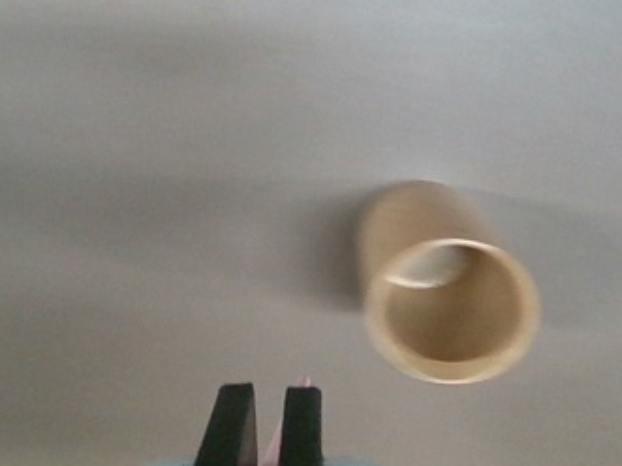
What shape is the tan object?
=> It is a hollow cylinder with a round open end.
How do the spot at pixel (x=40, y=344) and the wooden cylinder seen at (x=444, y=295) compare, which is closer to the camera? Reply in plain English.
=> Going with the wooden cylinder seen at (x=444, y=295).
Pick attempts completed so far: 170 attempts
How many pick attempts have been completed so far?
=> 170 pick attempts have been completed so far.
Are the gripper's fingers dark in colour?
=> Yes, the gripper's fingers are dark.
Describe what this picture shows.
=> A tan, open-ended cylinder sits on a plain greyish surface, with two black gripper fingers and a thin pinkish thing between them at the bottom edge.
Distance from camera: which is greater, the spot at pixel (x=489, y=357) or the spot at pixel (x=0, y=6)? Reply in plain English.
=> I think the spot at pixel (x=0, y=6).
